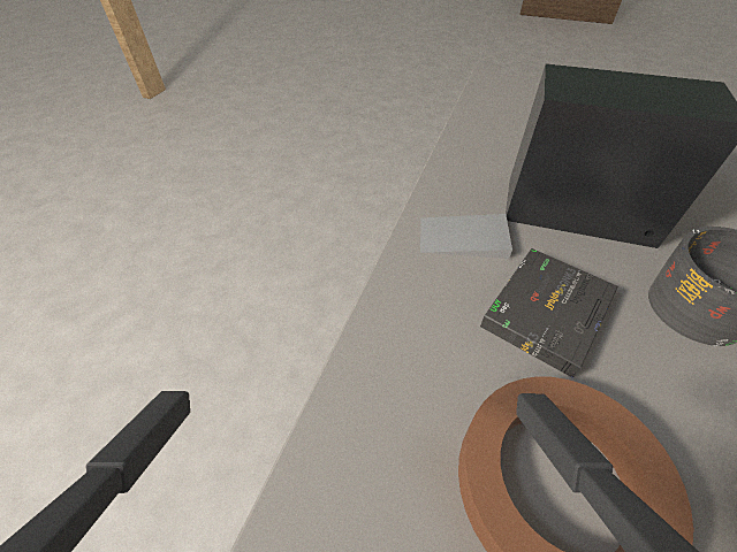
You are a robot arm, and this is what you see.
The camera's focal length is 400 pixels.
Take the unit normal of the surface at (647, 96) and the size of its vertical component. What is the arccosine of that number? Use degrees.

0 deg

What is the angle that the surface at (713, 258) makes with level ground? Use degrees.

86 deg

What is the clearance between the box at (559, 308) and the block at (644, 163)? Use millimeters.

49 millimeters

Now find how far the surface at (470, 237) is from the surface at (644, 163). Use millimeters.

143 millimeters

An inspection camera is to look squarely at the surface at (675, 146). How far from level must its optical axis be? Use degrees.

0 deg

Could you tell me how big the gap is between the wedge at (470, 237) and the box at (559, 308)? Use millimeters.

13 millimeters

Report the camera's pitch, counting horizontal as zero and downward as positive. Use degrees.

49 deg

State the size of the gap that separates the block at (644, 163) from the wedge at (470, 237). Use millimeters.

5 millimeters

